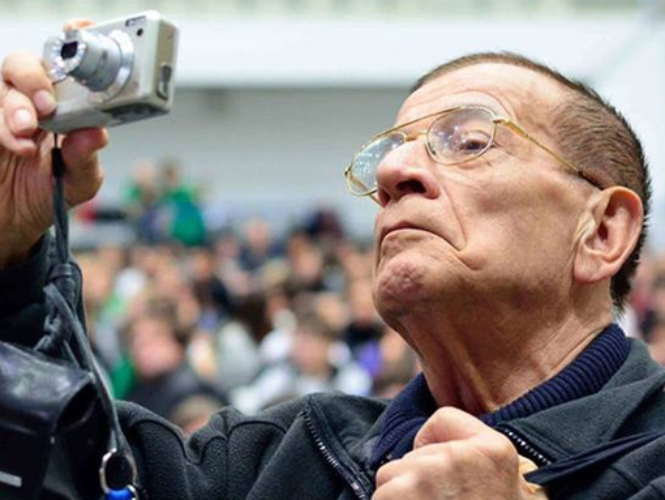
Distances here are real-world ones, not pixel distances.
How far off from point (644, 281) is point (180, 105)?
27.4ft

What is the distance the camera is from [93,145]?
1872 millimetres

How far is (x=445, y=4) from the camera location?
16867mm

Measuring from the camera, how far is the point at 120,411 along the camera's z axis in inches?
82.0

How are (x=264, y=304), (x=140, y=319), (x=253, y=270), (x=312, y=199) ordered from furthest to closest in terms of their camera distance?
(x=312, y=199)
(x=253, y=270)
(x=264, y=304)
(x=140, y=319)

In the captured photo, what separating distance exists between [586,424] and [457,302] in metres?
0.22

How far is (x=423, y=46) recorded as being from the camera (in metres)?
16.3

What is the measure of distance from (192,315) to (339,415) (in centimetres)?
639

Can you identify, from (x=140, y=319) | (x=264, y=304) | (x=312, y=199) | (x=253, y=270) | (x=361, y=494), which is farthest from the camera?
(x=312, y=199)

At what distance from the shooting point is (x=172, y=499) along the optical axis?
6.73 feet

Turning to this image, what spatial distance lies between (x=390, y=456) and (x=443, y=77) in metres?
0.54

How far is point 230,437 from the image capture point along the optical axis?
7.14 ft

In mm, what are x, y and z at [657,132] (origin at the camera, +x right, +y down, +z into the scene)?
(3086, -1113, 16113)

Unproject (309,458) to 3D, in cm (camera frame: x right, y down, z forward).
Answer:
(-3, 26, 209)

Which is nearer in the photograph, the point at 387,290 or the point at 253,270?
the point at 387,290

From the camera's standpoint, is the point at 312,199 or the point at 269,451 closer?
the point at 269,451

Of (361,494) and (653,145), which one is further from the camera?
(653,145)

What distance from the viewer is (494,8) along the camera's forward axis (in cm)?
1670

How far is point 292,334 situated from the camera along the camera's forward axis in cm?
753

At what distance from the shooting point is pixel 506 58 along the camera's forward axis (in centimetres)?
226

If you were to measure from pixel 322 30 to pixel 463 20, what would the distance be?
137 centimetres

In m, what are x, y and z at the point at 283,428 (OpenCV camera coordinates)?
(-0.06, 0.23, 2.18)

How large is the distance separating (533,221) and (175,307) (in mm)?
5270
